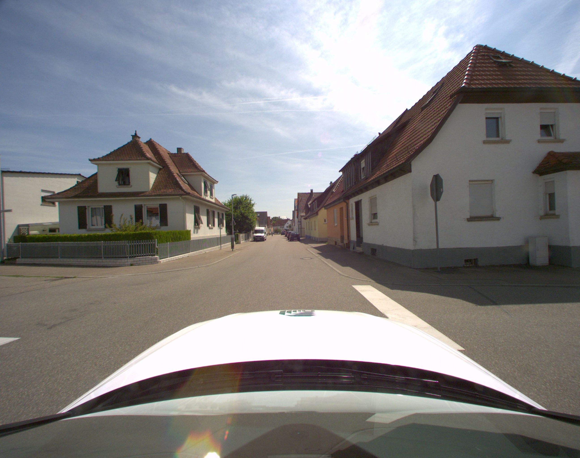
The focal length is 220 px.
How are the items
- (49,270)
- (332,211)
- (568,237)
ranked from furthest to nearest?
(332,211) → (49,270) → (568,237)

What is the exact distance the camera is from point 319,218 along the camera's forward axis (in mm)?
28078

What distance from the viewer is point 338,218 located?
1784 cm

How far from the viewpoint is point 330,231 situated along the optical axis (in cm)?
2110

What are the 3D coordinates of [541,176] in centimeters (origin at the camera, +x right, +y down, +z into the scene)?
(917, -186, 804)

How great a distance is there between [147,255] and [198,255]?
420cm

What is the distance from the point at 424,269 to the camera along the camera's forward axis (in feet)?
25.1

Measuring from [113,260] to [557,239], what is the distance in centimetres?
1852

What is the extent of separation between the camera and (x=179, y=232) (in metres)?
14.1

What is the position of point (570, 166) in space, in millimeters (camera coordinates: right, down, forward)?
(9343, -2049, 7342)

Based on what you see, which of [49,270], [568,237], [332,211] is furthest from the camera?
[332,211]

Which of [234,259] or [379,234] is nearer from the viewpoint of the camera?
[379,234]

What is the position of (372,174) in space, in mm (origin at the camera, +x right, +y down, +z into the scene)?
(4145, -2784, 11532)

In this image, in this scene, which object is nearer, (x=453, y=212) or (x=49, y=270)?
(x=453, y=212)

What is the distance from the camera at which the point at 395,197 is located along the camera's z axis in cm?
902

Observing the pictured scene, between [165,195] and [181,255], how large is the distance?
16.5 ft

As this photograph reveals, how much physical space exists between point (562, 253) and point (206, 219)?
873 inches

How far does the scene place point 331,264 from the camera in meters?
9.51

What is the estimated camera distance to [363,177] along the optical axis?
13.8 meters

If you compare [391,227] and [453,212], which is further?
[391,227]

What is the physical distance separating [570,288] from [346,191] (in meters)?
11.2

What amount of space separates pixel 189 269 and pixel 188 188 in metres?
11.0

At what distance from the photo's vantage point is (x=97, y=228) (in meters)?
16.1
